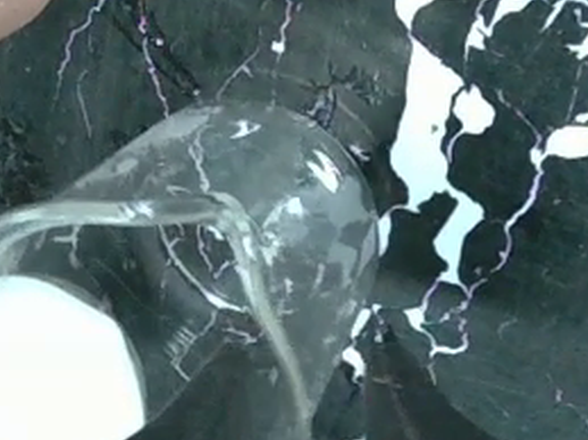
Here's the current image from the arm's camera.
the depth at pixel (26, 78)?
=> The range from the camera to pixel (26, 78) is 8.0 in.
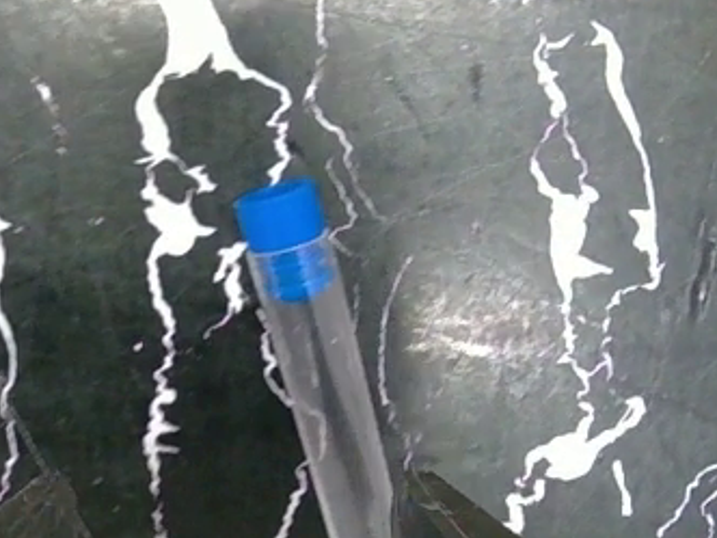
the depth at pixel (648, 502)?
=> The range from the camera to pixel (648, 502) is 6.9 in.
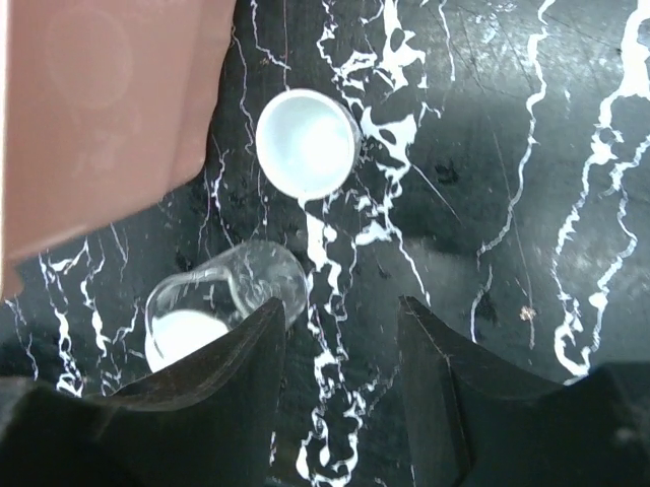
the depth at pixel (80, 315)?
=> The range from the camera to pixel (80, 315) is 12.6 in.
